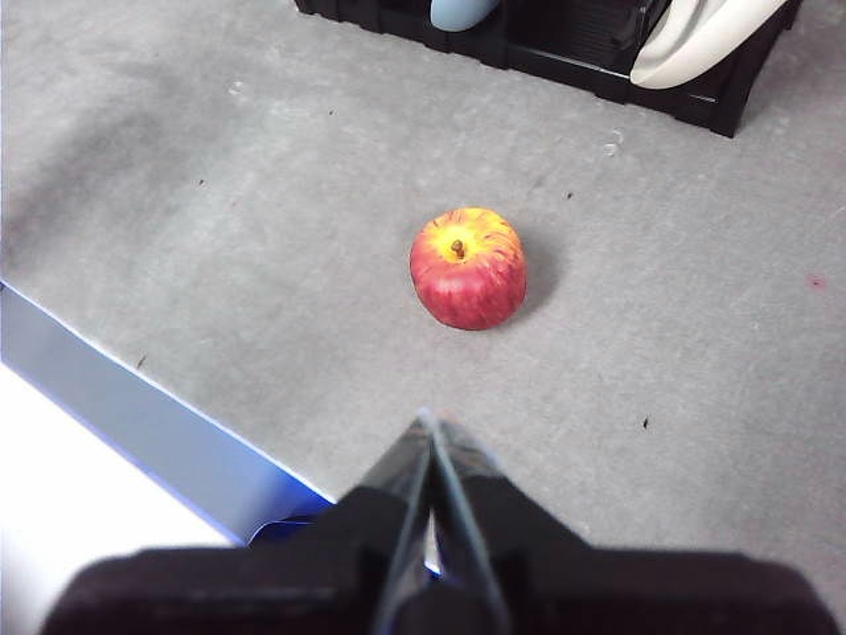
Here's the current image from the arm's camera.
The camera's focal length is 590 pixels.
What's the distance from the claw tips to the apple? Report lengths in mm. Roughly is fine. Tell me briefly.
The gap is 211 millimeters.
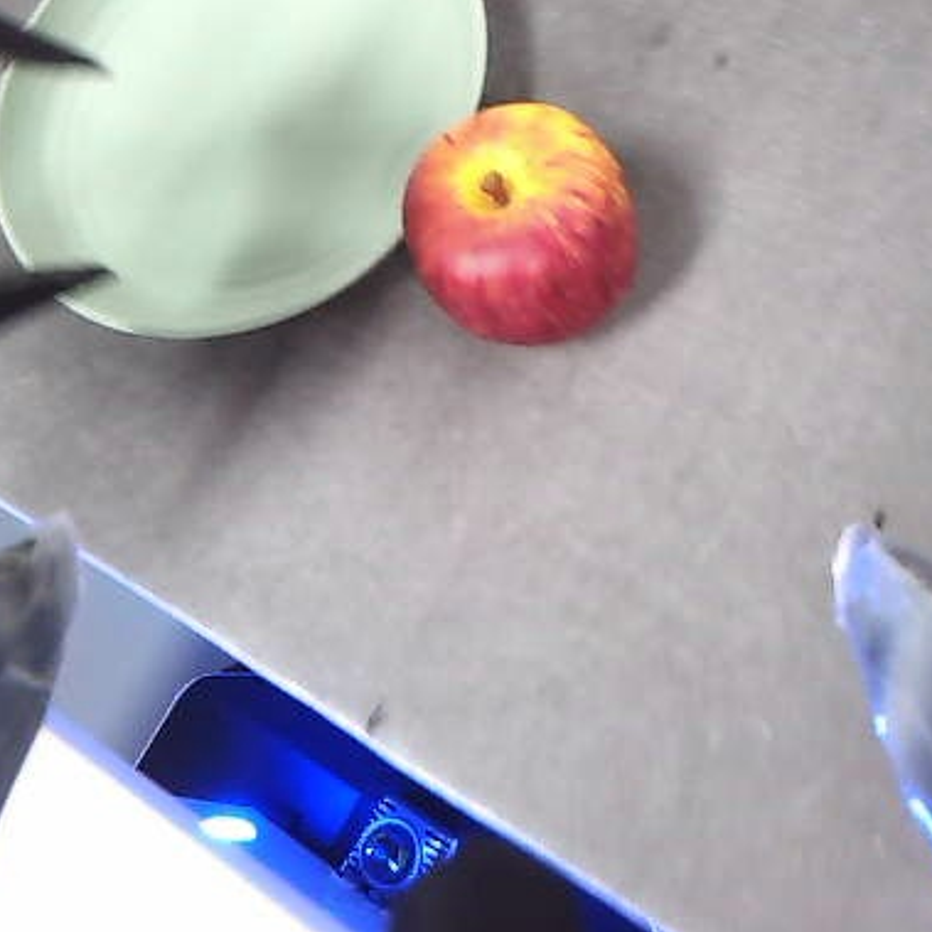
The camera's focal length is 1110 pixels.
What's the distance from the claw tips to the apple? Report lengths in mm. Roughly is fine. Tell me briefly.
The gap is 193 millimeters.
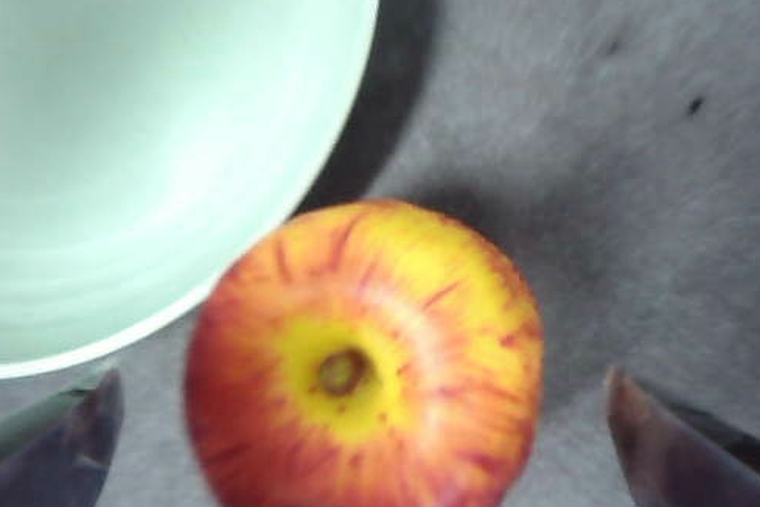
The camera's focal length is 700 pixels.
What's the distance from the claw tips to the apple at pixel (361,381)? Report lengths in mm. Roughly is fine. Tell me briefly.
The gap is 11 millimeters.
